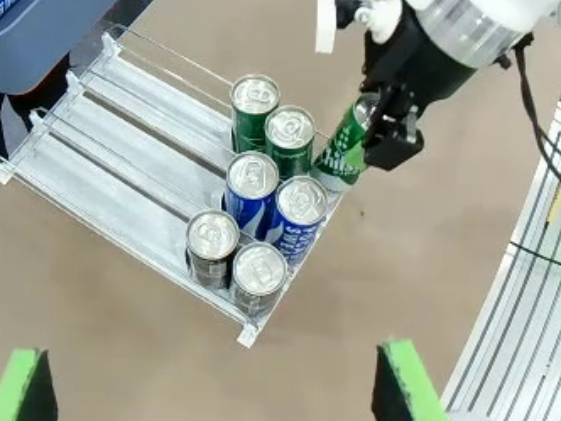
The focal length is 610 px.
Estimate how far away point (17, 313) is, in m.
0.67
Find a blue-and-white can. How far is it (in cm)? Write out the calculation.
Position in the image: (252, 171)
Opposite edges: (225, 192), (274, 197)
Size in pixels = sqrt((274 - 225)^2 + (197 - 192)^2) = 49 px
Physical size: about 4.8 cm
Depth = focal length * physical size / size in pixels = 610 * 4.8 / 49 = 59.8 cm
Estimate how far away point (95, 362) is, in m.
0.65
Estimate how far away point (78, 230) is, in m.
0.71
